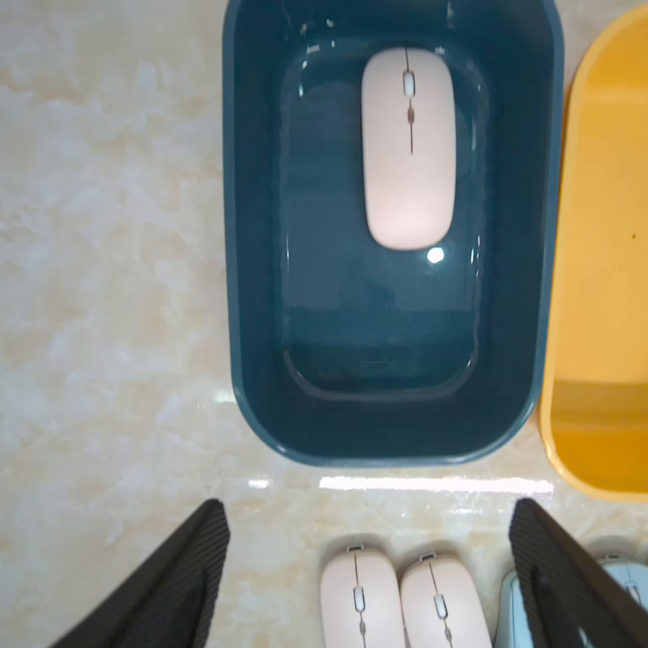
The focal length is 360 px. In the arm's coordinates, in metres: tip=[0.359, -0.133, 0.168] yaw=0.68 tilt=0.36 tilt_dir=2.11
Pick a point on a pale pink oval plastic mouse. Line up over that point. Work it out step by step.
Pale pink oval plastic mouse: at (406, 79)
Going straight down, the gripper lands at: (360, 369)
Offset right in the image ≈ 0.027 m
Offset up in the image ≈ 0.165 m
Image right, in the arm's axes = (cos(yaw), sin(yaw)) = (cos(0.68), sin(0.68)) = (0.778, 0.629)
Image up, in the arm's axes = (-sin(yaw), cos(yaw)) = (-0.629, 0.778)
Move = offset right × image right + offset up × image up = 0.027 × (0.778, 0.629) + 0.165 × (-0.629, 0.778) = (-0.083, 0.145) m
Goal = tip + move = (0.359, -0.133) + (-0.083, 0.145) = (0.276, 0.012) m
Length of the move = √((-0.083)² + 0.145²) = 0.167 m
Lined up before moving (within 0.02 m)? 0.167 ≥ 0.02, so no
